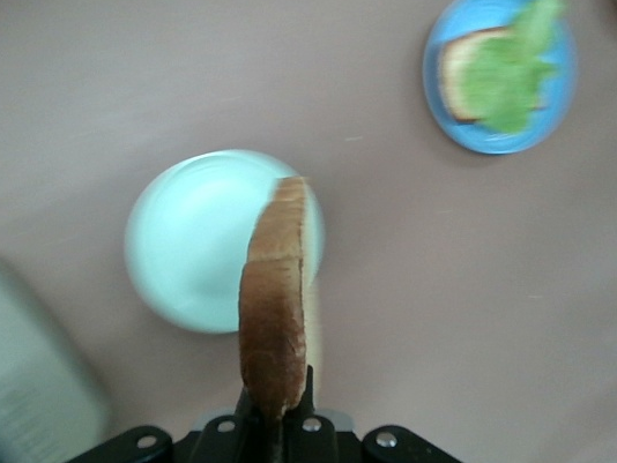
Before I do anything, I need to know how wide the slice is. (in inches) Digits only.
Answer:
0.8
Measure the blue plate at (x=477, y=139) to the slice at (x=275, y=303), straight line. (in inches) Digits only.
Answer:
19.3
Find the depth of the blue plate. (in inches) Digits only.
Answer:
21.6
